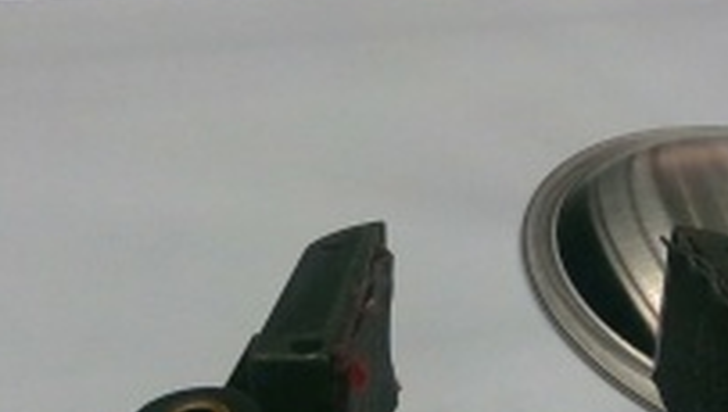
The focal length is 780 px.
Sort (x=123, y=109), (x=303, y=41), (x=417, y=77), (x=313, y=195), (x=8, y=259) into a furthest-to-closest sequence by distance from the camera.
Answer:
(x=303, y=41), (x=417, y=77), (x=123, y=109), (x=313, y=195), (x=8, y=259)

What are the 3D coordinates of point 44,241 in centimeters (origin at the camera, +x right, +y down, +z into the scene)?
(-8.4, 1.0, 21.8)

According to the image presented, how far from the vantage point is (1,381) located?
17.6 cm

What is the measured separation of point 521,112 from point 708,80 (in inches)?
3.32

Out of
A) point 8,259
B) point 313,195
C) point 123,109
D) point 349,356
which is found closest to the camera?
point 349,356

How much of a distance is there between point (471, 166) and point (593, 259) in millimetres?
61

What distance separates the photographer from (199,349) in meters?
0.182

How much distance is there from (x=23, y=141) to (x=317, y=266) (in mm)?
199

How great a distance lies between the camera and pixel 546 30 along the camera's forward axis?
0.341 metres

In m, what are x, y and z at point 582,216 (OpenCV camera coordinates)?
(0.062, 0.003, 0.215)

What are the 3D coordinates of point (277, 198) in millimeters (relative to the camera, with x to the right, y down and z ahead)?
(-24, -2, 234)

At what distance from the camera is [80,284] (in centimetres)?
20.4

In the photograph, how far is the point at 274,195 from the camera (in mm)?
235

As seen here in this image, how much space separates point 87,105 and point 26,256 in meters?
0.086

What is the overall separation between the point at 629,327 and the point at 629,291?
0.013m

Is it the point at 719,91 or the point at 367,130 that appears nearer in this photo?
the point at 367,130

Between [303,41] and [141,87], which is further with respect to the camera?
[303,41]

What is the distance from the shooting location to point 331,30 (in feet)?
1.116

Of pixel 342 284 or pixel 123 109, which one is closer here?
pixel 342 284

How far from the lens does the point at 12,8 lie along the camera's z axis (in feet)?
1.176

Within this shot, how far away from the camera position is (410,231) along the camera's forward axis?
219 millimetres

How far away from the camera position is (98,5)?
1.197 feet

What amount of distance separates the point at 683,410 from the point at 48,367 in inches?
5.51
